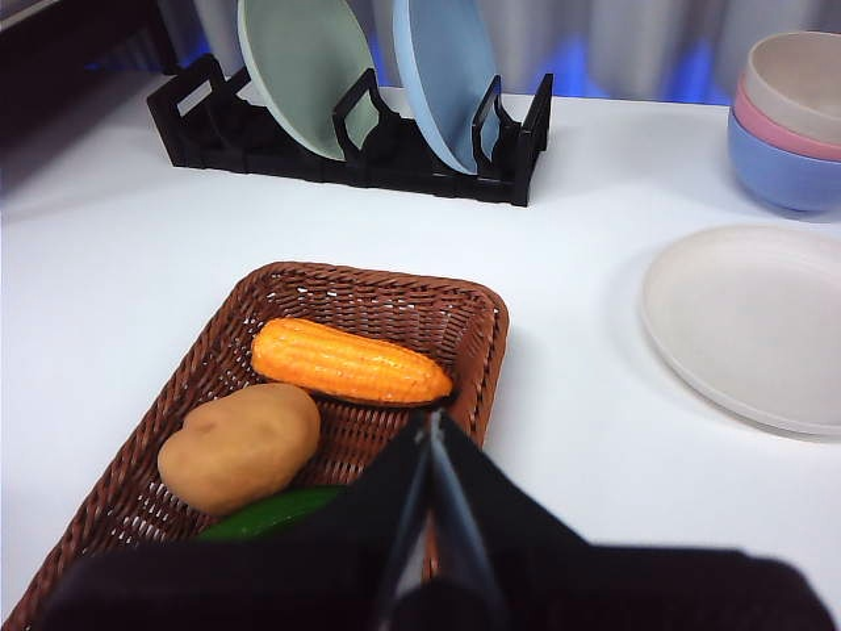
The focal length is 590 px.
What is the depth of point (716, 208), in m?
0.552
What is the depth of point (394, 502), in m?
0.089
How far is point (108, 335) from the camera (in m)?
0.486
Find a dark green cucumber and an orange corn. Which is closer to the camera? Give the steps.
Dark green cucumber: at (270, 514), depth ≈ 31.8 cm
Orange corn: at (347, 364), depth ≈ 37.3 cm
Depths: 31.8 < 37.3
Answer: dark green cucumber
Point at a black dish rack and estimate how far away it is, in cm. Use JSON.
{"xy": [381, 147], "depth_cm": 63.3}
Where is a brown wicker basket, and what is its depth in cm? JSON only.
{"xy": [381, 297], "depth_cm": 42.0}
